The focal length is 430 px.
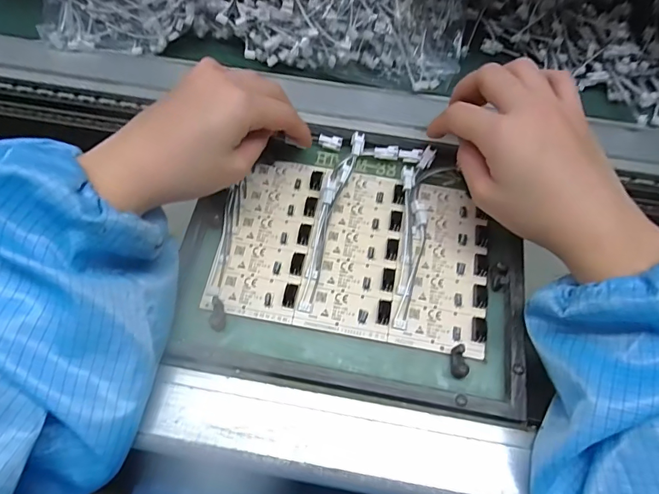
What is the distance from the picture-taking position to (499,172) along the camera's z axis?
0.830 ft

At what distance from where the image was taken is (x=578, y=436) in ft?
0.705

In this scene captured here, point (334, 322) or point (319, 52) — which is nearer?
point (334, 322)

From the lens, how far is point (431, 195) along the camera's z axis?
1.099 feet

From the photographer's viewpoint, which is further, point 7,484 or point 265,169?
point 265,169

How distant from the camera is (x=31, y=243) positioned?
0.222 metres

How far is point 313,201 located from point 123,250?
141 millimetres

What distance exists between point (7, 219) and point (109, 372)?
94 millimetres

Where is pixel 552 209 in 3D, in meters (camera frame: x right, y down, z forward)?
(0.125, -0.021, 0.240)

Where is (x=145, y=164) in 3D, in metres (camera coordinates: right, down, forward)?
(-0.106, -0.047, 0.246)

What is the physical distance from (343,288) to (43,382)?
0.181 metres

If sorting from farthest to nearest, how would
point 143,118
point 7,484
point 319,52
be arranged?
point 319,52 > point 143,118 > point 7,484

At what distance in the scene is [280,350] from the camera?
282 millimetres

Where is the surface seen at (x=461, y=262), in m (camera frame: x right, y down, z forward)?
(0.096, 0.011, 0.311)

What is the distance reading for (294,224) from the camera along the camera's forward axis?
0.321 m

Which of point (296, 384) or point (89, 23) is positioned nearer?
point (296, 384)

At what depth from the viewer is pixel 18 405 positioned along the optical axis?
0.221 m

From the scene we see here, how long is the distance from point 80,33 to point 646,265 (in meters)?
0.472

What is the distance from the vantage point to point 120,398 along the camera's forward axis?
233mm

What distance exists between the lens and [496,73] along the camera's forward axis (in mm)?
271

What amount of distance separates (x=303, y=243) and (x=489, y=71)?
0.169 meters

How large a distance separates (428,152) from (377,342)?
153 mm

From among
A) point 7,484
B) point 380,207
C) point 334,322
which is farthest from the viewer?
point 380,207
